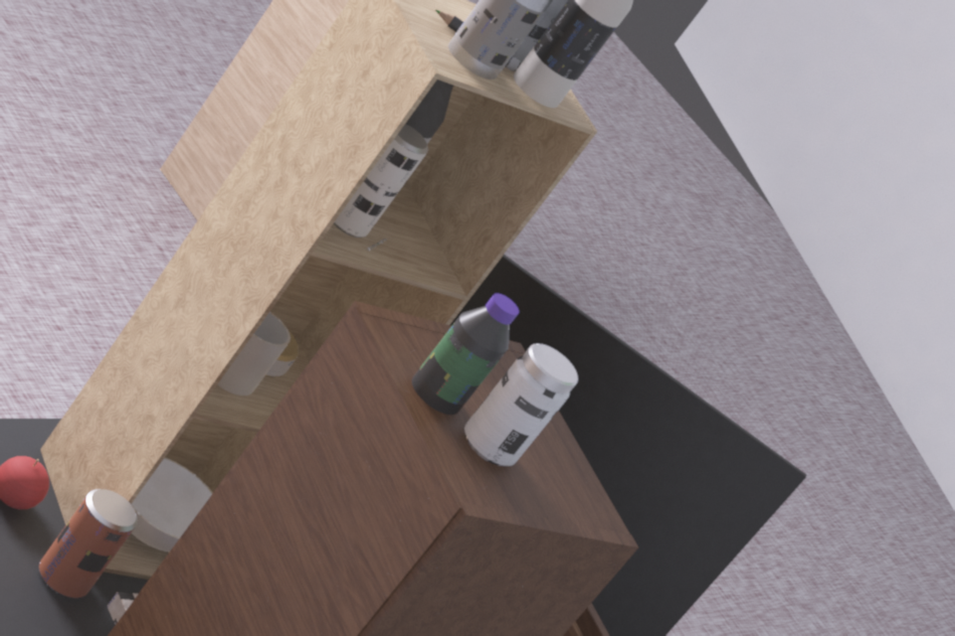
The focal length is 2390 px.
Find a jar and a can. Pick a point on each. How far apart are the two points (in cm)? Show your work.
Jar: at (520, 404), depth ≈ 230.1 cm
Can: at (382, 183), depth ≈ 266.0 cm
Difference across the image ≈ 27.6 cm
Depth difference = 266.0 - 230.1 = 35.9 cm
Straight-line distance = √(difference across the image² + depth difference²) = √(27.6² + 35.9²) = 45.3 cm
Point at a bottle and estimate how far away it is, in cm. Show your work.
Pixel: (466, 356)
Edge pixels: (427, 404), (509, 299)
Size in pixels = √((509 - 427)² + (404 - 299)²) = 133 px
Real size ≈ 13.3 cm
Depth = focal length × real size / size in pixels = 2390 × 13.3 / 133 = 239.0 cm
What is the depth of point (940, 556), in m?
6.445
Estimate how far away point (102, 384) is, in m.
2.883
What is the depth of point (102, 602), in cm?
280.6
